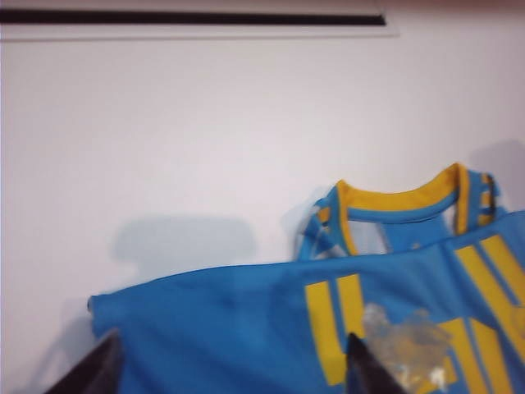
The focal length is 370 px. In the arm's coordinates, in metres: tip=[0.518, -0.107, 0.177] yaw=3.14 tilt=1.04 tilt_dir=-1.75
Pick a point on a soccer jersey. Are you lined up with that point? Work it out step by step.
Soccer jersey: pixel (353, 222)
Going straight down, the gripper lands at: (184, 375)
Gap right in the image ≈ 0.115 m
Gap up in the image ≈ 0.110 m
Image right, in the arm's axes = (cos(yaw), sin(yaw)) = (cos(3.14), sin(3.14)) = (-1.000, 0.002)
Image up, in the arm's axes = (-sin(yaw), cos(yaw)) = (-0.002, -1.000)
Move = gap right × image right + gap up × image up = 0.115 × (-1.000, 0.002) + 0.110 × (-0.002, -1.000) = (-0.115, -0.110) m
Goal = tip + move = (0.518, -0.107) + (-0.115, -0.110) = (0.403, -0.217) m
Distance to move = √((-0.115)² + (-0.110)²) = 0.159 m
Lined up (within 0.02 m)? 0.159 ≥ 0.02, so no
